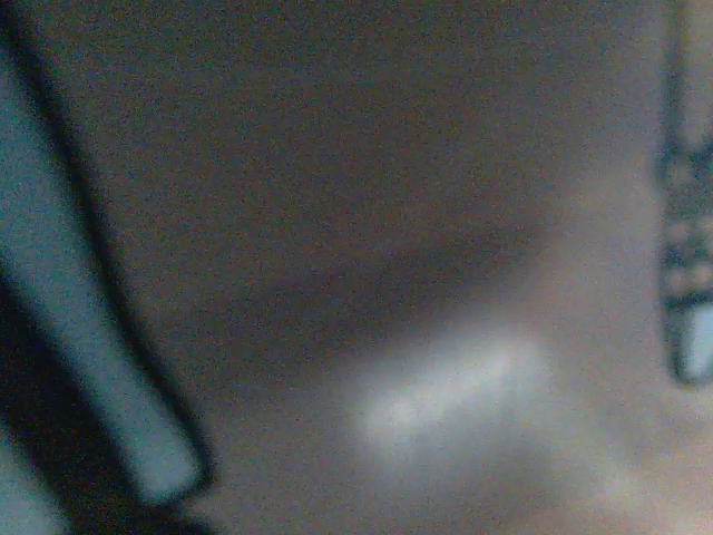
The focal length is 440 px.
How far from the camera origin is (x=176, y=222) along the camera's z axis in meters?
0.106

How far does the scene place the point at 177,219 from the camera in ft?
0.348
